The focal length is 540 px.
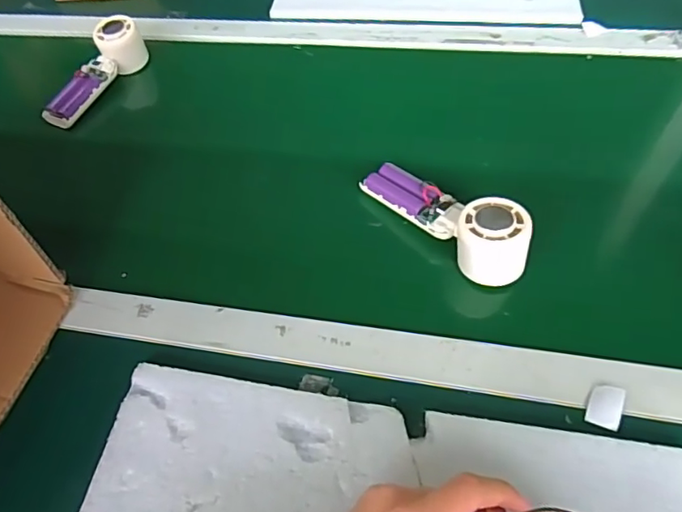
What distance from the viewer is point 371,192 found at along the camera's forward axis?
0.527 metres

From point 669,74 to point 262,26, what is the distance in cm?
51.1

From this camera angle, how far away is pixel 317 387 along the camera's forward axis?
1.401 feet

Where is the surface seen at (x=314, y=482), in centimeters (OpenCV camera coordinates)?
(-2.0, 15.2, 38.1)

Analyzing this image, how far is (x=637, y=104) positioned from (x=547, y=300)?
279 mm

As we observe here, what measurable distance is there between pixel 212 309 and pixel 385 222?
7.25 inches

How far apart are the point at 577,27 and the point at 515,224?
14.86 inches

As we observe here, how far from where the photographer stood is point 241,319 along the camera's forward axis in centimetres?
45.9

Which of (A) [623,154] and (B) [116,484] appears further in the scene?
(A) [623,154]

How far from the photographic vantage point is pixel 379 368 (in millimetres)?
441

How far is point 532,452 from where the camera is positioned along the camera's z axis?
0.394 meters

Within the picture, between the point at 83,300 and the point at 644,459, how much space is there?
0.445 m

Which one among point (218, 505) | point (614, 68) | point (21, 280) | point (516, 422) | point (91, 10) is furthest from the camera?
point (91, 10)

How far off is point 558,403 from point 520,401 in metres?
0.027

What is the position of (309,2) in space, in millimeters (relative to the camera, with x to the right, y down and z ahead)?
(-47, -364, 737)

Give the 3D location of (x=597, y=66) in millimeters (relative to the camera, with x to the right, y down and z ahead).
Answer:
(303, -229, 661)

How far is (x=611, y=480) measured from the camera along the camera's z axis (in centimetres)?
38.2

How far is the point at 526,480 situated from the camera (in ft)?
1.259

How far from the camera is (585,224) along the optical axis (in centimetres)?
75.3

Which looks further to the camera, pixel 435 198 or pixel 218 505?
pixel 435 198

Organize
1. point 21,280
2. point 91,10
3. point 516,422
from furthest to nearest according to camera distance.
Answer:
1. point 91,10
2. point 21,280
3. point 516,422

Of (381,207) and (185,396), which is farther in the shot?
(381,207)

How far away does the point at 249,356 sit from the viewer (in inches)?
17.52
